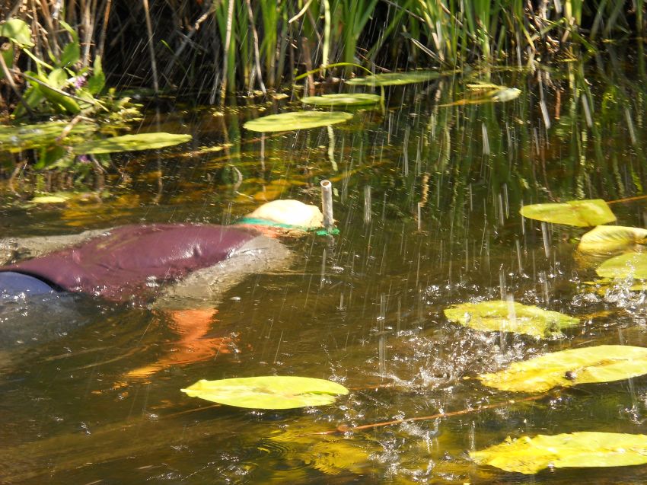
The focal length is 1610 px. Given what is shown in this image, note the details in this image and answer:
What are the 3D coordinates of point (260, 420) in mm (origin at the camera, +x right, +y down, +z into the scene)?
(-131, 370, 3344)

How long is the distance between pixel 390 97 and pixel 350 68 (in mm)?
611

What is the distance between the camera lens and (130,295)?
476 centimetres

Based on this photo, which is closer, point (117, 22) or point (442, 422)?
point (442, 422)

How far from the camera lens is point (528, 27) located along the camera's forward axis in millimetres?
12008

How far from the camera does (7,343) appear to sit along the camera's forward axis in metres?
4.25

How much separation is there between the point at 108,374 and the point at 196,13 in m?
7.22

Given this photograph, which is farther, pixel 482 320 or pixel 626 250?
pixel 626 250

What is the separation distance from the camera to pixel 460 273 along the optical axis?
196 inches

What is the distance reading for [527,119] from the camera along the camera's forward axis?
865 centimetres

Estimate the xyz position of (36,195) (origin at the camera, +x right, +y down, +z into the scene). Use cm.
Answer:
(-121, -20, 677)

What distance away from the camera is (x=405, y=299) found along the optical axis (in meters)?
4.65

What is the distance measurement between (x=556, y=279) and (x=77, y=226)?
80.6 inches

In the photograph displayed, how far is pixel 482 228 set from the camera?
5.70 metres

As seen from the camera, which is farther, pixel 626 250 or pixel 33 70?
pixel 33 70

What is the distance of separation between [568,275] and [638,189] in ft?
5.03

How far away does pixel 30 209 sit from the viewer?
6.40 metres

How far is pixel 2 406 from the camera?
140 inches

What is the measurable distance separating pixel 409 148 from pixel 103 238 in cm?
294

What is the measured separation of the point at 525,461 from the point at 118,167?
5003 mm

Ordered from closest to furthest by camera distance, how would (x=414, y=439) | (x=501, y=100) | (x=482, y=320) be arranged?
(x=414, y=439) → (x=482, y=320) → (x=501, y=100)

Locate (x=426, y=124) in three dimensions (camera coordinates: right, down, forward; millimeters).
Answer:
(555, -635, 8656)

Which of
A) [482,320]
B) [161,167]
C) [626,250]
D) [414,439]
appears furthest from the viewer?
[161,167]
